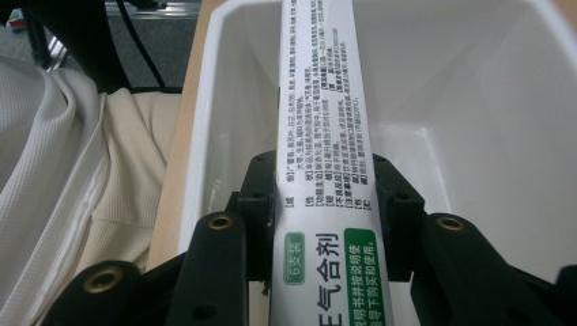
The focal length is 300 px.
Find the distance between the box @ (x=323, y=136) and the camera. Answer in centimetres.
Roughly 9.0 centimetres from the viewpoint.

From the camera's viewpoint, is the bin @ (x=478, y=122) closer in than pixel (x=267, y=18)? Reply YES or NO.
NO.

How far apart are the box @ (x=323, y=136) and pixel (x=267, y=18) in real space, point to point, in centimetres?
Around 11.1 centimetres.

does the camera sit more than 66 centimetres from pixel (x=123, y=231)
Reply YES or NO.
NO.

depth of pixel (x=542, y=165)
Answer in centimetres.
That's 16.7 centimetres.

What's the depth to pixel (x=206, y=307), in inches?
Maybe 1.9 inches.

